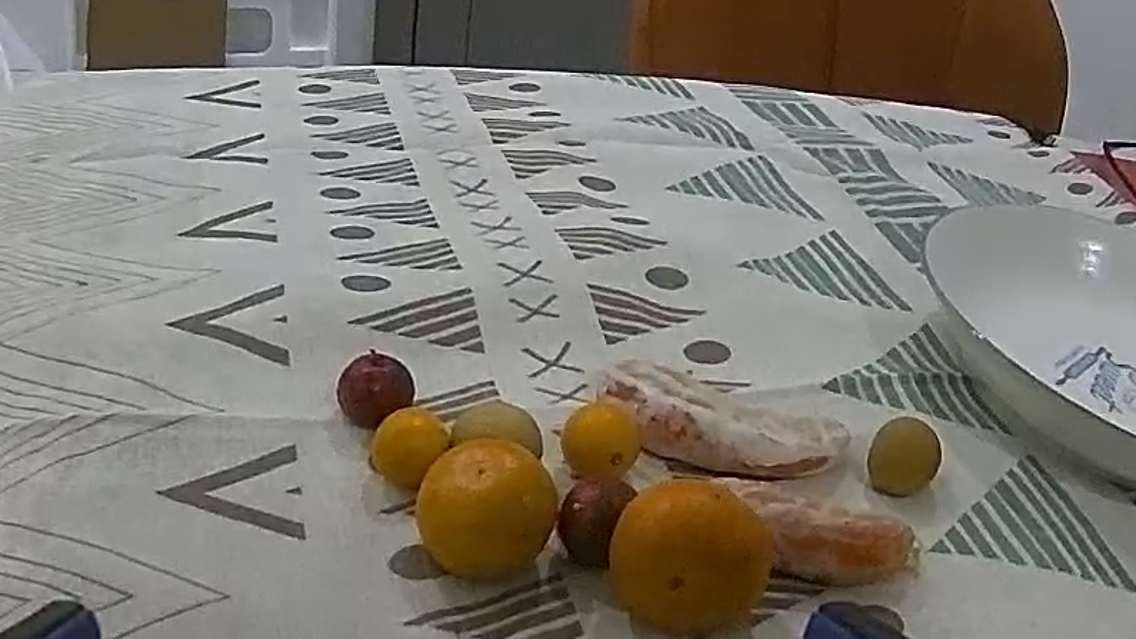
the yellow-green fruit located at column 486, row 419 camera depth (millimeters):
323
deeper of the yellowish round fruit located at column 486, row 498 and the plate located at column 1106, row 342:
plate
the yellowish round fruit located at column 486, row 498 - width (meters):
0.04
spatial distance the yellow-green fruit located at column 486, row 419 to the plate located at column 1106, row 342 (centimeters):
31
